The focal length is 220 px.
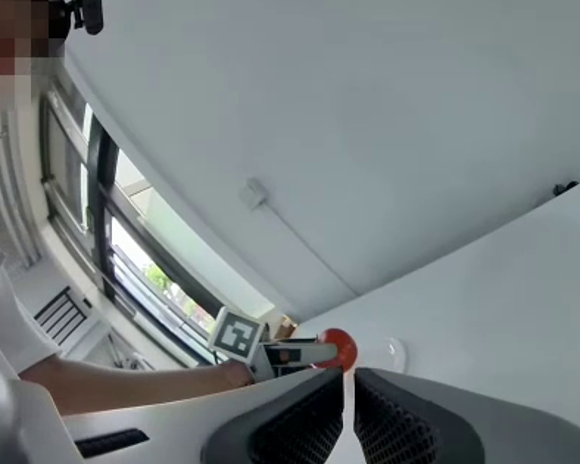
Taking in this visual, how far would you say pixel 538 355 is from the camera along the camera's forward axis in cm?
14.0

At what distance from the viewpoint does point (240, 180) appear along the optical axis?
0.796m

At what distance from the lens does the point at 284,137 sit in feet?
2.179

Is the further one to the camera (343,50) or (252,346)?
(343,50)

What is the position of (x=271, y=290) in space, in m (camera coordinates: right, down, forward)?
(-0.083, 0.247, 0.941)

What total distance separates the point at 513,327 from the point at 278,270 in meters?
0.792

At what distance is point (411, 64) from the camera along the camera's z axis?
1.419 feet

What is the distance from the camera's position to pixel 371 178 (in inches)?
23.76

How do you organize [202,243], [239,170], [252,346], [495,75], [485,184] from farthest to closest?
[202,243]
[239,170]
[485,184]
[495,75]
[252,346]

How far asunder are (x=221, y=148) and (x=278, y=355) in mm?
693

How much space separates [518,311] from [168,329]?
10.061ft

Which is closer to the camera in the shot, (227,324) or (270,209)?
(227,324)

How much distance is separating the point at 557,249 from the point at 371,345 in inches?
17.06

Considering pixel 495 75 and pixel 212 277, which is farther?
pixel 212 277

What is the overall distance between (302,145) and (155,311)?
2605 millimetres

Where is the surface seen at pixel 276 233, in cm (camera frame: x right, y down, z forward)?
(-5.1, 0.5, 82.9)

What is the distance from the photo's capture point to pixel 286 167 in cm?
70.3

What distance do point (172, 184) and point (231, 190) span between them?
302mm

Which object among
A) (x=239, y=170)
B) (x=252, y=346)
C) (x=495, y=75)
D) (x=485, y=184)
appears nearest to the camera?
(x=252, y=346)

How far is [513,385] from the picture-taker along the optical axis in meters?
0.145

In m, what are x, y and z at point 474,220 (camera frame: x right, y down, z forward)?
(0.526, -0.048, 0.504)

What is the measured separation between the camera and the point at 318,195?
0.697m

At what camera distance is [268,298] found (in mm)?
958
